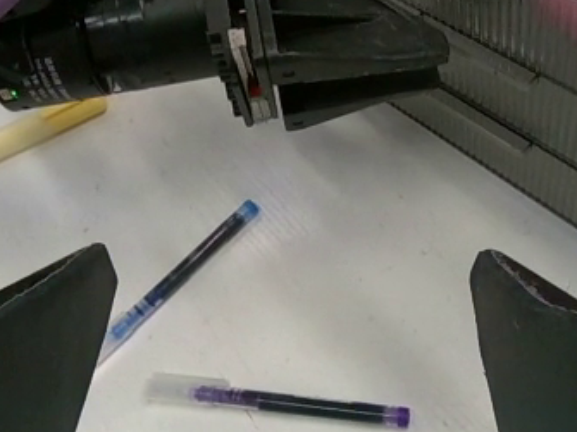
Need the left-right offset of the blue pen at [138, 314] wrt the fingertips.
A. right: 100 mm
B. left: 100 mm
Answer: B. left: 100 mm
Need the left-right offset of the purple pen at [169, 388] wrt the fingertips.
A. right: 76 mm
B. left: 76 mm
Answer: B. left: 76 mm
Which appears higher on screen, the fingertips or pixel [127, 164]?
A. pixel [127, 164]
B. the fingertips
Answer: A. pixel [127, 164]
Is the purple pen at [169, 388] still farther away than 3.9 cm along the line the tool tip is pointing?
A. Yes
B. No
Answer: A. Yes
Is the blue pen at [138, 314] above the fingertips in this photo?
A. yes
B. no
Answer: B. no
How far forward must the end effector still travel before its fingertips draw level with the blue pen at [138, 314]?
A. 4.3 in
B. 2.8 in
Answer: A. 4.3 in
